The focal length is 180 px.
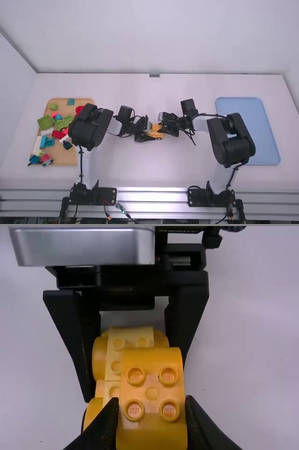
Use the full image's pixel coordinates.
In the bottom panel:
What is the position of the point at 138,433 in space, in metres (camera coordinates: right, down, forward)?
(-0.005, 0.041, 0.081)

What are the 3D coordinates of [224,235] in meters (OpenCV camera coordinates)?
(0.102, -0.145, 0.249)

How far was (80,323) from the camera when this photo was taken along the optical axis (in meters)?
0.111

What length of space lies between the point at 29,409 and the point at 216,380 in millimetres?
153

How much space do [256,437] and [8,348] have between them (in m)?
0.222

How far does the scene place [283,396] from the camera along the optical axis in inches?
5.79

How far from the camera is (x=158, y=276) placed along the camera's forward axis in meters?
0.109

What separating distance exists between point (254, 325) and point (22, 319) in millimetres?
231

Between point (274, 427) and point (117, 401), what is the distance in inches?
4.91

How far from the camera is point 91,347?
12.2 centimetres

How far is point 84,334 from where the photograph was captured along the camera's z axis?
0.114 m

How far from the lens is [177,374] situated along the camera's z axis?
90mm

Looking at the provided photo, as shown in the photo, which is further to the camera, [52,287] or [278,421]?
[52,287]

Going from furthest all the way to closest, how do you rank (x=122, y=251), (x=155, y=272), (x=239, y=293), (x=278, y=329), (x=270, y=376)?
(x=239, y=293) > (x=278, y=329) > (x=270, y=376) > (x=155, y=272) > (x=122, y=251)

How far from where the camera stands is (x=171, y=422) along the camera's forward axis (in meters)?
0.082

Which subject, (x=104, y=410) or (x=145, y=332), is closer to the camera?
(x=104, y=410)

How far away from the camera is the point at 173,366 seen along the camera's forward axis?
0.094m
